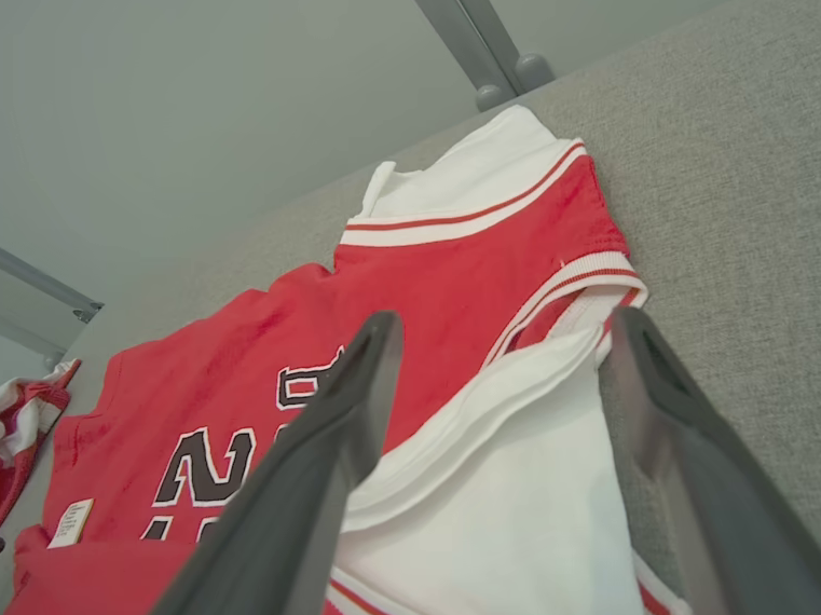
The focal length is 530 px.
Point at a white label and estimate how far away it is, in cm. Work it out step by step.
Pixel: (77, 514)
Opposite edges: (61, 546), (84, 499)
Size in pixels = sqrt((84 - 61)^2 + (546 - 499)^2) = 52 px
Actual size ≈ 3.0 cm
Distance = focal length * actual size / size in pixels = 530 * 3.0 / 52 = 30.6 cm
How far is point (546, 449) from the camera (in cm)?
16.4
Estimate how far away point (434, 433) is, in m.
0.183
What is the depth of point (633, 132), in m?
0.263
